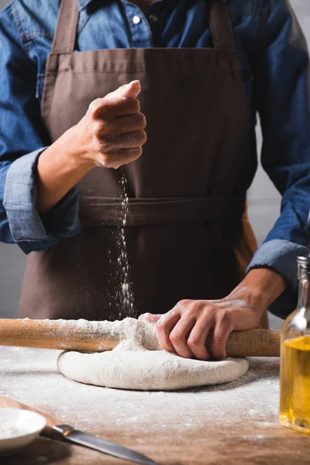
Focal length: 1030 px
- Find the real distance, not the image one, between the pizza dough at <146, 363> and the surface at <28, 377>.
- 0.18 m
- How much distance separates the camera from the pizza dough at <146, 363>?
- 1.37 m
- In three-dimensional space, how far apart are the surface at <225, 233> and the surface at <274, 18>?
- 0.36 m
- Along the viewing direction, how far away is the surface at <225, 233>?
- 1.70 m
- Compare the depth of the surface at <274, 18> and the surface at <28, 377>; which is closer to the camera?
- The surface at <28, 377>
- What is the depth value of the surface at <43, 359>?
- 1.53 m
